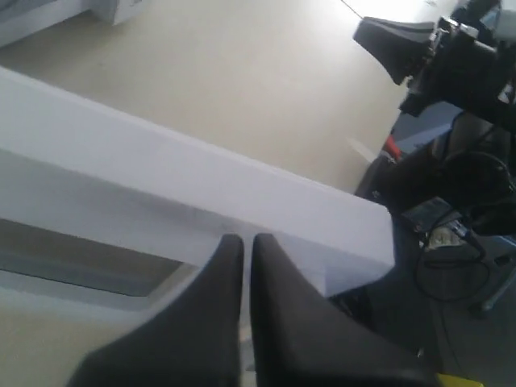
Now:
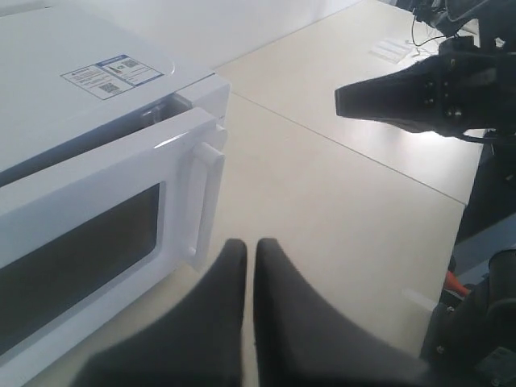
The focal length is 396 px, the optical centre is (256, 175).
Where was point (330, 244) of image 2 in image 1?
[284, 79]
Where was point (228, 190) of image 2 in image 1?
out of view
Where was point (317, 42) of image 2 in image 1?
out of view
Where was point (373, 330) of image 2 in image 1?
[313, 170]
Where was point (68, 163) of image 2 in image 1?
out of view
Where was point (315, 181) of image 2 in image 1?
[277, 7]
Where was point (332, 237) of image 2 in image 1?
[287, 72]
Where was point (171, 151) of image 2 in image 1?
out of view
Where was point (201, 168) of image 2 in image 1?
out of view
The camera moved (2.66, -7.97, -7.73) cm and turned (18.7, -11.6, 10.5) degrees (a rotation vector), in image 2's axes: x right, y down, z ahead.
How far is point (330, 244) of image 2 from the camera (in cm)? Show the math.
Match in image 1: (284, 79)
Lens distortion: small
Corrected for the turn = (284, 79) rotated by (-18.7, 11.6, -10.5) degrees = (359, 198)
Shift in y = 198 - 244 = -46 px
Pixels from centre = 198 - 175 = 23 px
Depth = (focal length · move down - pixels from centre · move ahead) / shift = (396 · (-7.97) - 23 · (-7.73)) / (-46) = (-3156.12 - (-177.79)) / (-46) = -2978.33 / (-46) = 64.7 cm
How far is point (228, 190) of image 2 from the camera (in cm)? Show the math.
Match in image 1: out of view, so can't triangulate
Depth ≈ 71.4 cm
